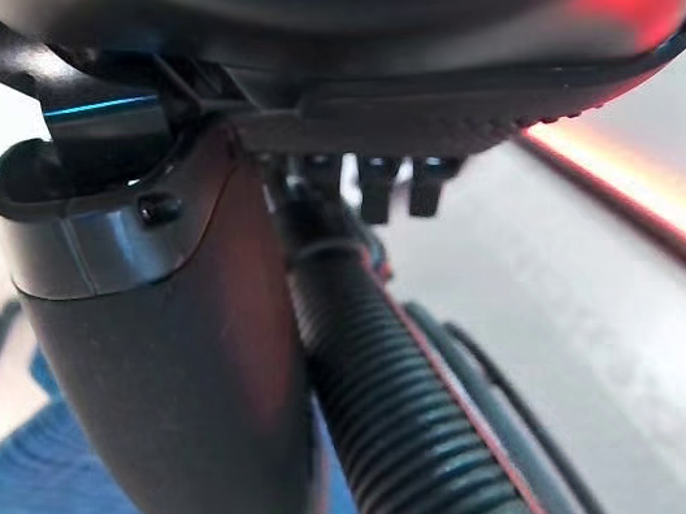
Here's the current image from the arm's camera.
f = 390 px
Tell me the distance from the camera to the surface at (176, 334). 6.1 centimetres.
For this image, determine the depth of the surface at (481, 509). 6.8 centimetres.
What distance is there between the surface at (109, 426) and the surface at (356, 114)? 6.8 centimetres.
